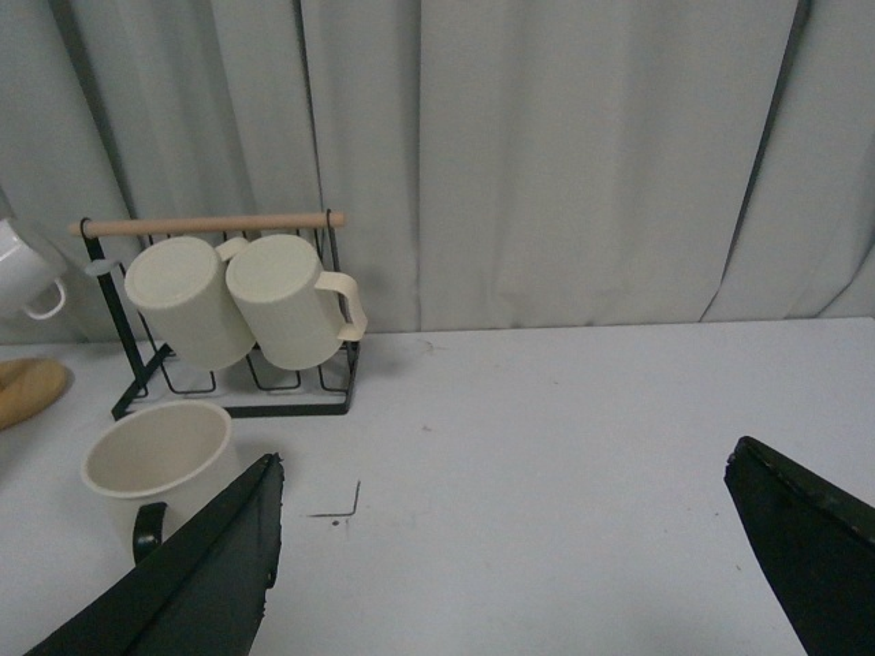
Along the approach direction, how far must the gripper still advance to reach the cup seen at <280, 287> (centimetres)?
Answer: 30.7
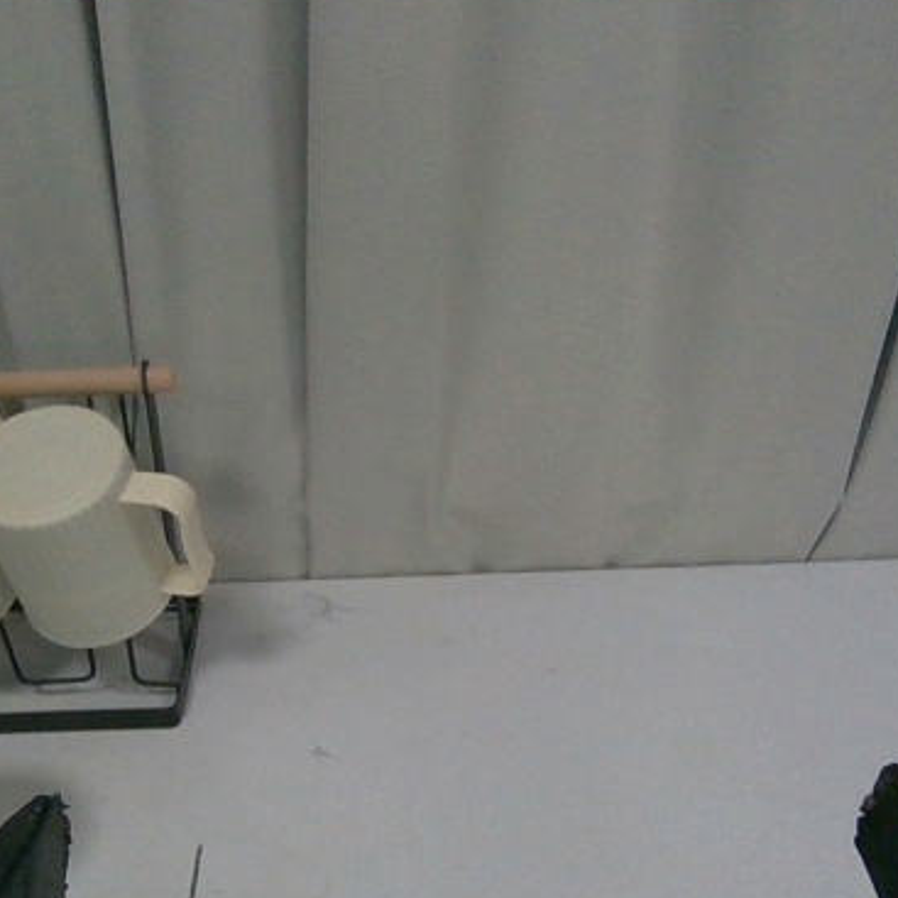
Along the approach direction, how far must the gripper still advance to reach the cup seen at <64, 510> (centimetres)?
Answer: 30.3
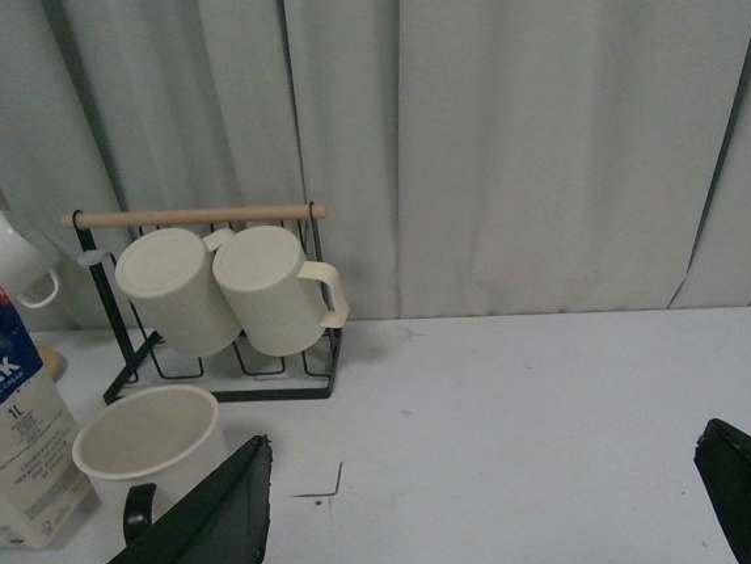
Along the approach direction, how far must the gripper still advance to reach the milk seen at <42, 484> (centimetres)?
Answer: 17.8
